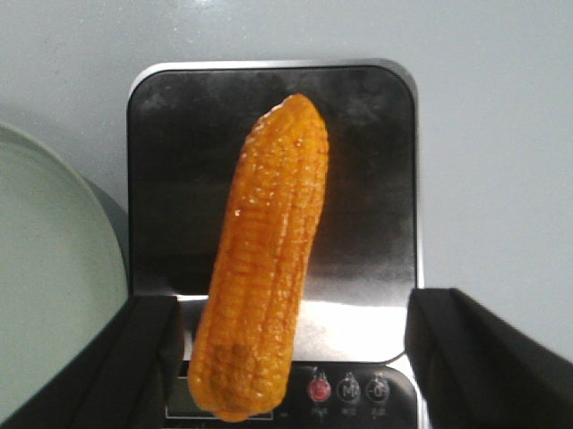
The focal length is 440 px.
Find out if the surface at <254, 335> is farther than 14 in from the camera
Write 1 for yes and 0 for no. 0
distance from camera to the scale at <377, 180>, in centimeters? 20.6
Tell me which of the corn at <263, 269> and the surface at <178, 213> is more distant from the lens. surface at <178, 213>
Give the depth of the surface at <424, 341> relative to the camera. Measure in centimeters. 9.7
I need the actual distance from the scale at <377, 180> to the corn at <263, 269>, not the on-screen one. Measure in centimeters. 7.2
